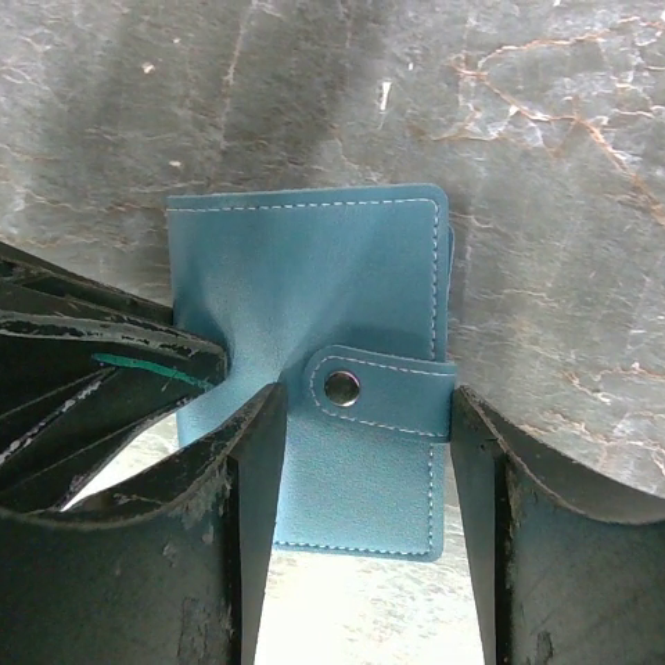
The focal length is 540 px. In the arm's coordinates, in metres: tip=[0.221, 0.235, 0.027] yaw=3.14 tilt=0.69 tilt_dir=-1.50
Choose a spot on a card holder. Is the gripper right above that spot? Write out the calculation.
Card holder: at (319, 284)
Spot straight below the gripper: (366, 398)
Offset right in the image ~ -0.012 m
Offset up in the image ~ 0.031 m
Image right, in the arm's axes = (cos(yaw), sin(yaw)) = (cos(3.14), sin(3.14)) = (-1.000, 0.002)
Image up, in the arm's axes = (-sin(yaw), cos(yaw)) = (-0.002, -1.000)
Move = offset right * image right + offset up * image up = -0.012 * (-1.000, 0.002) + 0.031 * (-0.002, -1.000) = (0.012, -0.031) m
New position = tip + move = (0.221, 0.235) + (0.012, -0.031) = (0.233, 0.204) m
Distance to move = sqrt(0.012**2 + (-0.031)**2) = 0.033 m
Lined up (within 0.02 m)? 0.033 >= 0.02, so no
